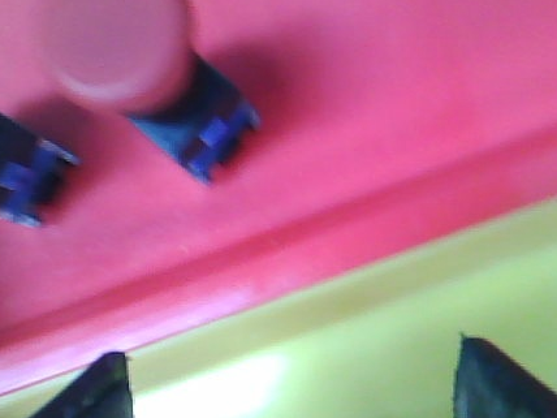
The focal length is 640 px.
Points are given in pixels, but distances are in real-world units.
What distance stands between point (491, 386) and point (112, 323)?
126mm

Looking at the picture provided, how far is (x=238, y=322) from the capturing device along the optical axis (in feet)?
0.627

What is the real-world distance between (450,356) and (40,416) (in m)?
0.149

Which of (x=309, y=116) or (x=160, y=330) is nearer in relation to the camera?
(x=160, y=330)

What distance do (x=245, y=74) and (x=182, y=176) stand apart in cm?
4.2

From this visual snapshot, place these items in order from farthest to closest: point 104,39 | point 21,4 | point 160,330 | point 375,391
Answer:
point 21,4 > point 375,391 > point 160,330 > point 104,39

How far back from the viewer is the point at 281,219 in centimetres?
21.9

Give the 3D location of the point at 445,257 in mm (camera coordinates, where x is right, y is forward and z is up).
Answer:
(50, 193, -15)

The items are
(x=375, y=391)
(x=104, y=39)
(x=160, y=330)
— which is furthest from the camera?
(x=375, y=391)

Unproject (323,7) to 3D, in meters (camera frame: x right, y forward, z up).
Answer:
(0.016, 0.228, 0.071)

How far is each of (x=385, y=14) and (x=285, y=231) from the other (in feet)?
0.273

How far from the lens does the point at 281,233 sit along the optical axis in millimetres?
214

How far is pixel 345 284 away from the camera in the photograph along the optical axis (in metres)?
0.189

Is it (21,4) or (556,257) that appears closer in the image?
(556,257)

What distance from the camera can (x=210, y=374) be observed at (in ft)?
0.708

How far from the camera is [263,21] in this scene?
0.230 meters

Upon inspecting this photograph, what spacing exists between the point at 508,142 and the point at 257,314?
0.101m

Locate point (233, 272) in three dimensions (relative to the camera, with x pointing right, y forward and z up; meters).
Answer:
(-0.013, 0.187, -0.019)

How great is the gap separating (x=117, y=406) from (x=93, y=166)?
0.142 meters

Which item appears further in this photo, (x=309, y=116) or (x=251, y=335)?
(x=309, y=116)

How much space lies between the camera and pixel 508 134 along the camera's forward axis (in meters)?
0.213

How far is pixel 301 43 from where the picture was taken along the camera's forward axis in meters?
0.227

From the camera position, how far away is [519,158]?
182 millimetres
